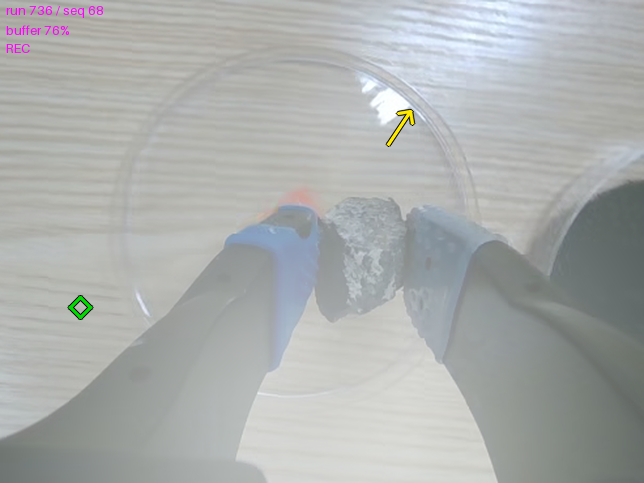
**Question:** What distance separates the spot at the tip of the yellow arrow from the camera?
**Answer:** In this image, the depth of the spot at the tip of the yellow arrow is roughly 14.4 cm.

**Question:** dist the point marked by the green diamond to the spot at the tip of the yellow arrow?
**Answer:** The point marked by the green diamond and the spot at the tip of the yellow arrow are 10.6 cm apart.

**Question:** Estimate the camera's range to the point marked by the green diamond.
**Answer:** The distance between the lens and the point marked by the green diamond is 13.8 cm.

